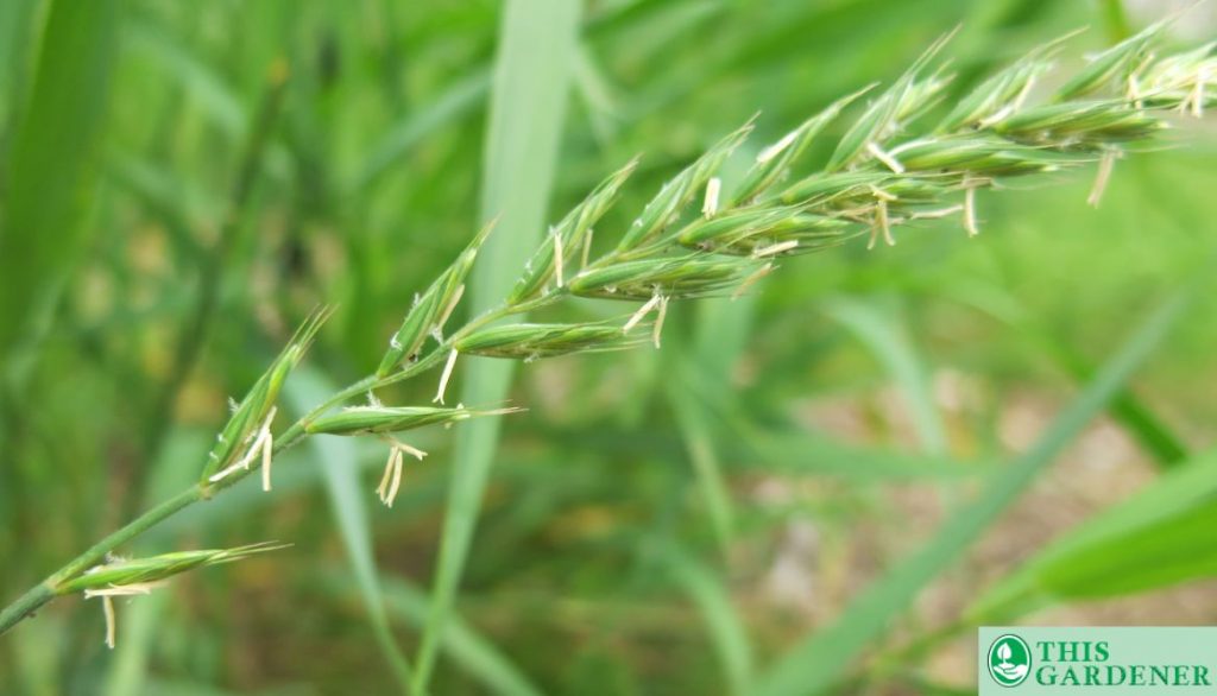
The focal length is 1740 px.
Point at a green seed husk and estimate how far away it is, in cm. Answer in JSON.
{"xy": [158, 565], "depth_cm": 11.1}
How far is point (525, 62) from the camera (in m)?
0.150
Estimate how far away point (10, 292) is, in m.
0.154
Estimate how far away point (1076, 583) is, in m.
0.156
